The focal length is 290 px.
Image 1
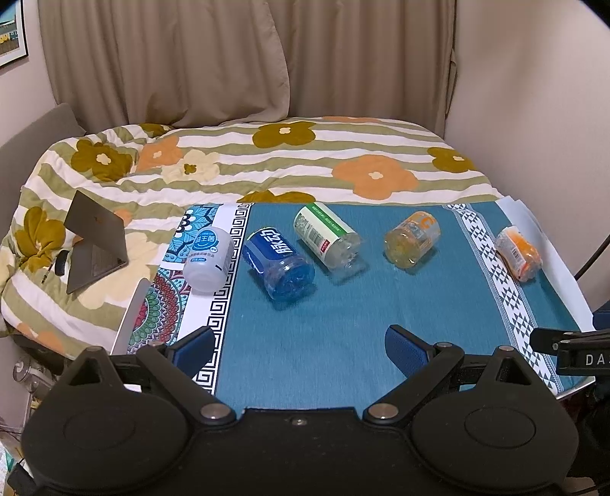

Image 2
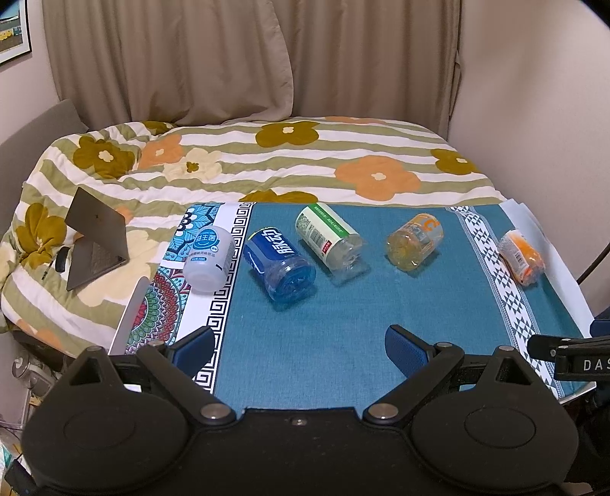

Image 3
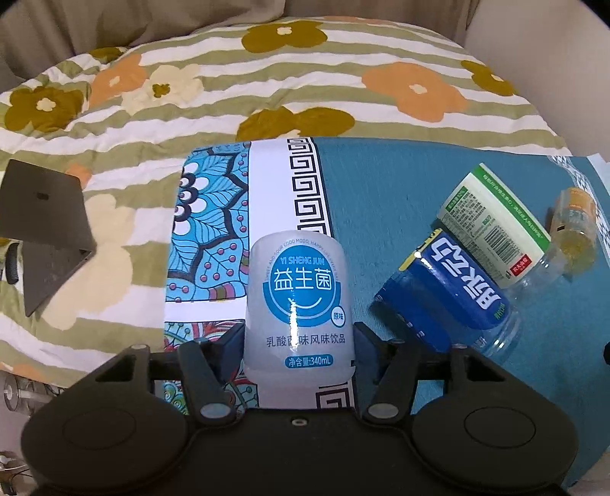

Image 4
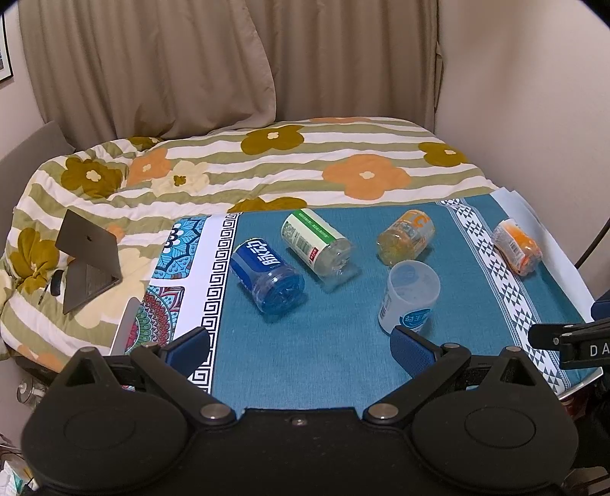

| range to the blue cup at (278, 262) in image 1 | 337mm |
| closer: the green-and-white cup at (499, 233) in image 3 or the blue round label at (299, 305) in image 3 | The blue round label |
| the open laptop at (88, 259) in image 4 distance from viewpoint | 590mm |
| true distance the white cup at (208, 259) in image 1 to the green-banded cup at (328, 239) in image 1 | 156mm |
